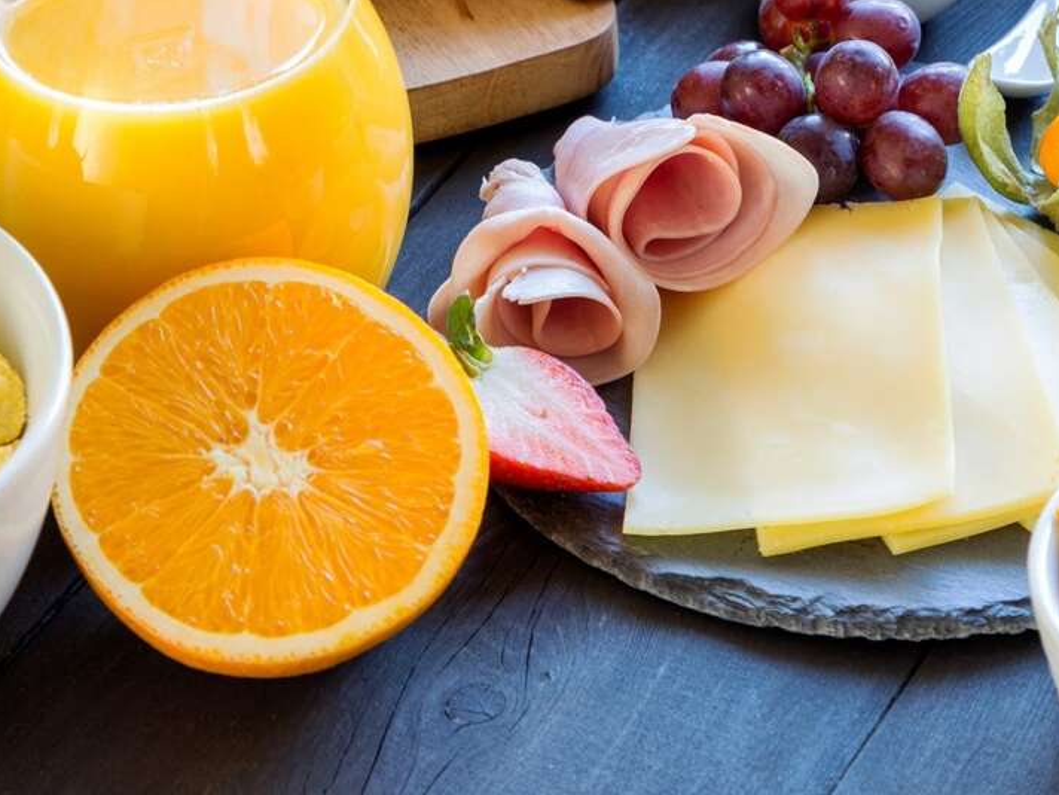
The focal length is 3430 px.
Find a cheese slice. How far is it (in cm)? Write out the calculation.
Position in the image: (982, 405)
Opposite edges: (939, 530), (977, 209)
Span in the image = sqrt((977 - 939)^2 + (530 - 209)^2) = 323 px
Actual span: about 6.8 cm
Distance from the camera = focal length * actual span / span in the image = 3430 * 6.8 / 323 = 72.2 cm
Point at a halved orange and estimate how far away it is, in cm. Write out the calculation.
Position in the image: (271, 465)
Opposite edges: (52, 503), (481, 430)
Span in the image = sqrt((481 - 52)^2 + (503 - 430)^2) = 435 px
Actual span: about 8.6 cm
Distance from the camera = focal length * actual span / span in the image = 3430 * 8.6 / 435 = 67.8 cm
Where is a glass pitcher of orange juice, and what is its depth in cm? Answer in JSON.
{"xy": [149, 9], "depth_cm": 69.4}
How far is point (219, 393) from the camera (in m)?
0.68
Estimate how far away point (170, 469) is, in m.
0.68
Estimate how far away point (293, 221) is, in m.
0.71
